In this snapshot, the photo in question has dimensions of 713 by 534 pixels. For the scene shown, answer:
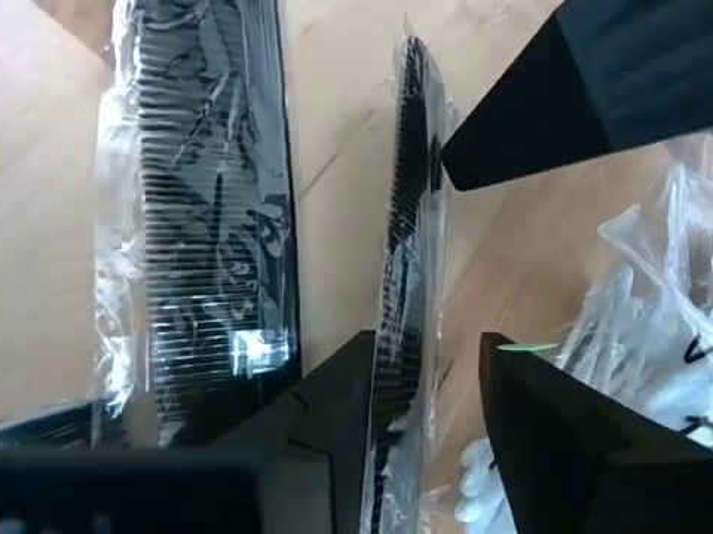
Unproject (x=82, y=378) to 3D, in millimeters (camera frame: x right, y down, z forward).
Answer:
(-47, 19, 86)

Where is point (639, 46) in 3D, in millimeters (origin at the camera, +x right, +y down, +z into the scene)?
(50, -39, 82)

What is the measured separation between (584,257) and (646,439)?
94 millimetres

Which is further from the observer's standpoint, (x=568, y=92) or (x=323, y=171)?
(x=323, y=171)

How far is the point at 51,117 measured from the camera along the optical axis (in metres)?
0.09

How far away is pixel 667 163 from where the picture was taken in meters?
0.17

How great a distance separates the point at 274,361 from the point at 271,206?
32 mm

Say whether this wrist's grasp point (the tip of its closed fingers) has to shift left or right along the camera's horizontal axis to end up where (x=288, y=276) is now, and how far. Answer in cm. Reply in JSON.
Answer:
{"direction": "left", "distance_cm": 3.1}

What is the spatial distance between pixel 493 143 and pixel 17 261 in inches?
3.64

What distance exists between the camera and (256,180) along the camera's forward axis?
0.338 feet

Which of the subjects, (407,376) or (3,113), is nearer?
(3,113)

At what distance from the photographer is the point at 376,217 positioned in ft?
0.38

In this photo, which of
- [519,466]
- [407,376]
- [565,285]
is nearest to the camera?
[519,466]

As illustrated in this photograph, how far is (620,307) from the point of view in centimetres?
13.0

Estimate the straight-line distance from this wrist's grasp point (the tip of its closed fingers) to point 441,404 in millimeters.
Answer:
17

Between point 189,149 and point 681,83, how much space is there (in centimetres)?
9.1

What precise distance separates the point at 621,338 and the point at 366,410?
7.7 cm

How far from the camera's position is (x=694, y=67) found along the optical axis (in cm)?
7.8

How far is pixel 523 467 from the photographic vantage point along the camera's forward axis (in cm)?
7.9

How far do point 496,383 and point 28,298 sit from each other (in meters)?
0.08

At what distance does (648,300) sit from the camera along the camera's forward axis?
0.421 feet

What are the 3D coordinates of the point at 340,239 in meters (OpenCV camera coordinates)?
(-0.003, -0.006, 0.110)

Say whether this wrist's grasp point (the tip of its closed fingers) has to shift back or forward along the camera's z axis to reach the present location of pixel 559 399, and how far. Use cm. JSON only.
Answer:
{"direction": "back", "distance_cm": 3.8}

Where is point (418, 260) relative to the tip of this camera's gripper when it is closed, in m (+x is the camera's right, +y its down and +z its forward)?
(-0.002, -0.020, 0.005)

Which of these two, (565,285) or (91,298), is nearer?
(91,298)

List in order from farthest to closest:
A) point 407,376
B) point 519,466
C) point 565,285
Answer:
point 565,285 → point 407,376 → point 519,466

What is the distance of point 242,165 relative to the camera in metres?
0.10
